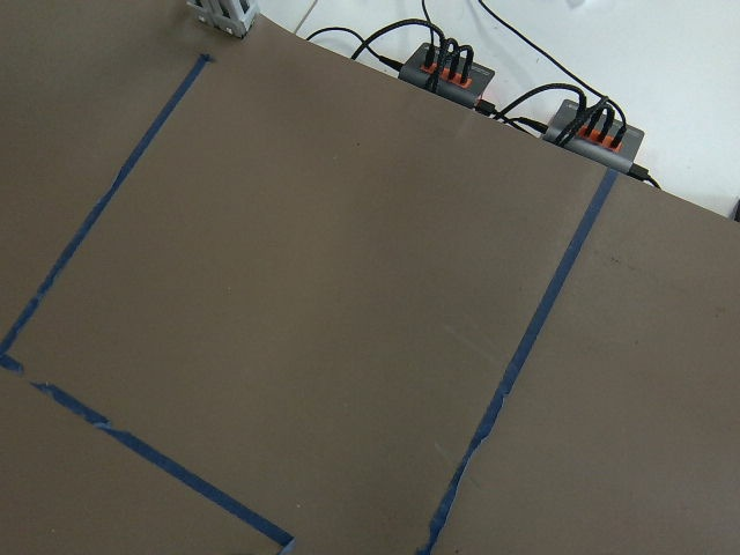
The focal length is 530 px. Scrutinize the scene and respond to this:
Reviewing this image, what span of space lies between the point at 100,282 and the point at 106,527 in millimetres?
205

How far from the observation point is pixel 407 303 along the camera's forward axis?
0.455 m

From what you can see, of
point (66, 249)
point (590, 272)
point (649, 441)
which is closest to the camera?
point (649, 441)

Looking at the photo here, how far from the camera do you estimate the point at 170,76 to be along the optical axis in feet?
1.754

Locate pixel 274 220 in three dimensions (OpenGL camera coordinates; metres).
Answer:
(-0.088, 0.050, -0.485)

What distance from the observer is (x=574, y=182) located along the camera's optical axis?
0.475 m

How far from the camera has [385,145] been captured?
1.633 ft

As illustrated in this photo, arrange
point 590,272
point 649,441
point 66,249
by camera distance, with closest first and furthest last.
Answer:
point 649,441, point 590,272, point 66,249

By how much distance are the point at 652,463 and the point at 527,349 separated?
0.406ft

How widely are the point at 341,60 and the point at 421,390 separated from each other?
32.5 cm

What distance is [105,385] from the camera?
17.88 inches

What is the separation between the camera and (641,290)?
44.4cm

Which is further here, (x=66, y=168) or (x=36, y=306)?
(x=66, y=168)

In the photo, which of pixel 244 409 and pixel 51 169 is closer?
pixel 244 409

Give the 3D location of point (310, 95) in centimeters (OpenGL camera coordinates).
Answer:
(-5.9, 17.4, -51.7)

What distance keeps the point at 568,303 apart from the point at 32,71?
57.4 cm

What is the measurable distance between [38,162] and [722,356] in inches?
25.02

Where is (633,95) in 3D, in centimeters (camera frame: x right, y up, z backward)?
(29.7, 20.5, -60.6)

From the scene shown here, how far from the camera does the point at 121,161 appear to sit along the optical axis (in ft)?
1.682

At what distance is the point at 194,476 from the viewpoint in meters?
0.429

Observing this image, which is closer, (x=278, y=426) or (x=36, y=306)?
(x=278, y=426)

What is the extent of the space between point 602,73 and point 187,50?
45.9 cm

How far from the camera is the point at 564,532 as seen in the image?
39.9 centimetres
